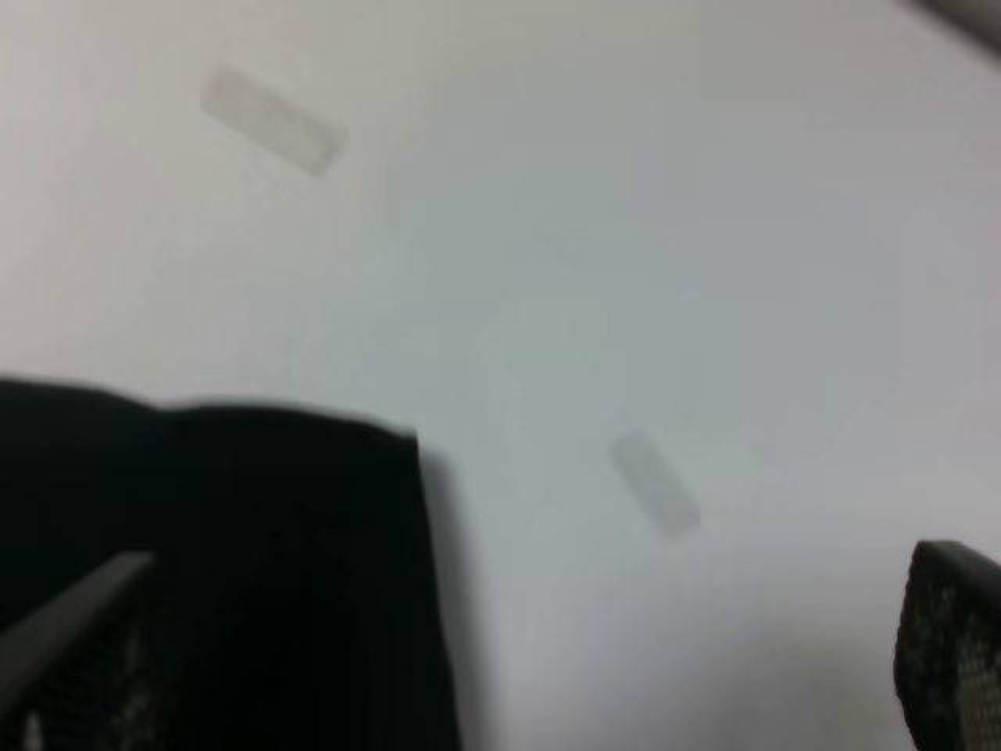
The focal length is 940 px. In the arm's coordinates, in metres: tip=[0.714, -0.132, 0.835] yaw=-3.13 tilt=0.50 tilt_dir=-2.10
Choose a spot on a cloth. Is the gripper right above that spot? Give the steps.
Cloth: pixel (283, 517)
Spot straight below the gripper: (427, 550)
Gap right in the image ~ -0.028 m
Gap up in the image ~ 0.007 m
Image right, in the arm's axes = (cos(yaw), sin(yaw)) = (cos(-3.13), sin(-3.13)) = (-1.000, -0.012)
Image up, in the arm's axes = (-sin(yaw), cos(yaw)) = (0.012, -1.000)
Move = gap right * image right + gap up * image up = -0.028 * (-1.000, -0.012) + 0.007 * (0.012, -1.000) = (0.028, -0.007) m
Target = tip + move = (0.714, -0.132) + (0.028, -0.007) = (0.742, -0.139) m
Length of the move = sqrt(0.028**2 + (-0.007)**2) = 0.029 m
Lined up (within 0.02 m)? 0.029 >= 0.02, so no
